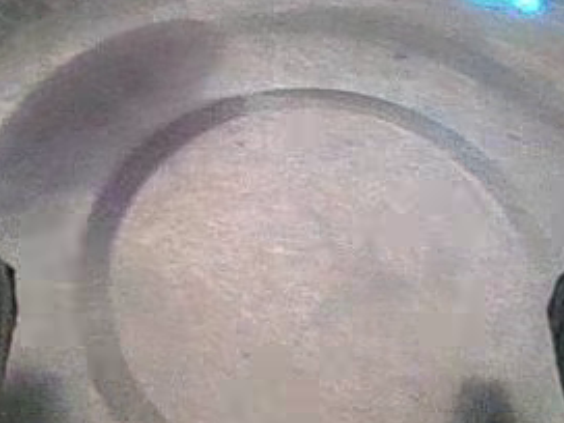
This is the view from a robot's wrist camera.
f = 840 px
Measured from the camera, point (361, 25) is 15.4 cm away.
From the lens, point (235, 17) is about 15.1 cm away.
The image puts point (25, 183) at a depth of 13.5 cm.
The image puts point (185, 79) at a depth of 14.7 cm.
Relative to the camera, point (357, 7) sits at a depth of 15.5 cm.
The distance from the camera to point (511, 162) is 14.6 cm.
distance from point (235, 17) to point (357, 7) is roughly 2.3 cm
